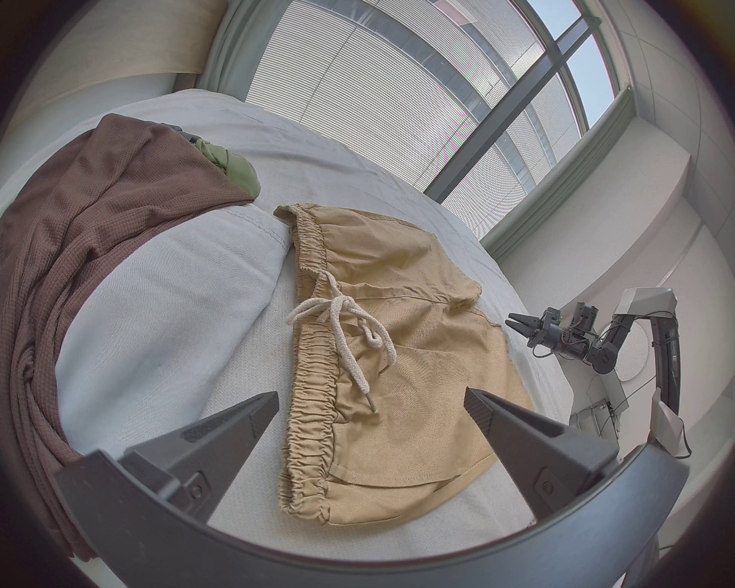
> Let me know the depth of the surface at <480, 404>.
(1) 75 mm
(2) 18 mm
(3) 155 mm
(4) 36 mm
(1) 75 mm
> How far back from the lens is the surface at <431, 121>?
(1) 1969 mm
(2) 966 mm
(2) 966 mm
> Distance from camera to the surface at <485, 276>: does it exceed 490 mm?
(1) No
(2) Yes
(2) Yes
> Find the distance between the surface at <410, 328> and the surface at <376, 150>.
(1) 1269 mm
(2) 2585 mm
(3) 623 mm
(1) 1269 mm
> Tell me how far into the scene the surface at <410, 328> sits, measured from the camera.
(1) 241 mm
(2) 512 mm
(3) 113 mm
(1) 241 mm
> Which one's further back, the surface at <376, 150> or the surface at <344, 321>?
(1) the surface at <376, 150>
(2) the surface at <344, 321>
(1) the surface at <376, 150>
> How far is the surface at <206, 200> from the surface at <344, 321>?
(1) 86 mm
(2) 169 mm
(2) 169 mm
